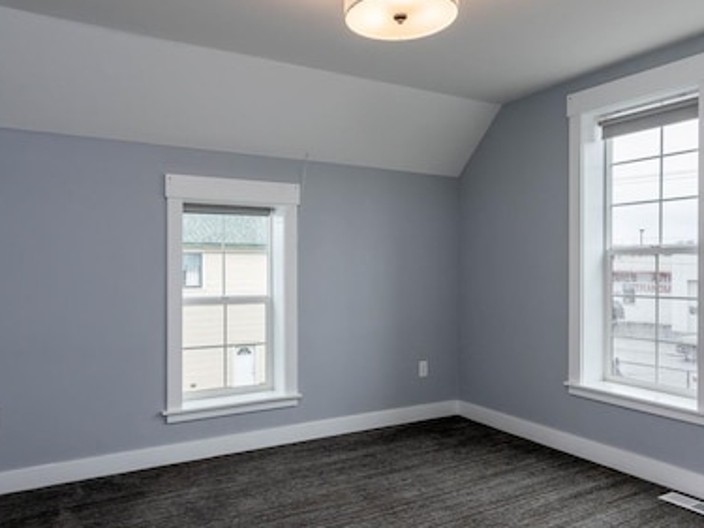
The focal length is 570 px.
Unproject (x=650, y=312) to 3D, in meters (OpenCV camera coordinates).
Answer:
(1.82, 0.30, 3.49)

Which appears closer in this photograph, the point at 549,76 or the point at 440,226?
the point at 549,76

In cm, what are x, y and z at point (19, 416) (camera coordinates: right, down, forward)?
(-187, 86, 319)

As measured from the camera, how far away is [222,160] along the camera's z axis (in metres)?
3.81

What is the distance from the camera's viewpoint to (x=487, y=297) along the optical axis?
14.7 ft

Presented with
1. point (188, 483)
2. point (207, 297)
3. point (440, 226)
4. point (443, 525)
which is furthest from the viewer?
point (440, 226)

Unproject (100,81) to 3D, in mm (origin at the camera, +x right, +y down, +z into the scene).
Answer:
(-1375, -991, 3139)

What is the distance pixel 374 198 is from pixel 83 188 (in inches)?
80.6

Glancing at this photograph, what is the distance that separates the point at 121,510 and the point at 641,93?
3.68 m

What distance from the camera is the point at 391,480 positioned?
334cm

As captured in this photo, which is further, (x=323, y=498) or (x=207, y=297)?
(x=207, y=297)

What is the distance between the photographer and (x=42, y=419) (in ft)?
10.7

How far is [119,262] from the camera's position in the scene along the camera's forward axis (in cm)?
347

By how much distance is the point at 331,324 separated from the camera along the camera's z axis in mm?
4249

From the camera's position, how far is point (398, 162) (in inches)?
175

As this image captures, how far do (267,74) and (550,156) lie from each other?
1.96m

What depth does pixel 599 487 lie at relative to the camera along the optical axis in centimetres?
319

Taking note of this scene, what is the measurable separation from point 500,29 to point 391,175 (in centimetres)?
169

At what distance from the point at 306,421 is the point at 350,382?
45 centimetres

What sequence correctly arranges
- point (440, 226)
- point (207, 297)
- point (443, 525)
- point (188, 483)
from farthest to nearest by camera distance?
1. point (440, 226)
2. point (207, 297)
3. point (188, 483)
4. point (443, 525)

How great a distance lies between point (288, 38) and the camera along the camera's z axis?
307 centimetres

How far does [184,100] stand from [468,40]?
1659 millimetres
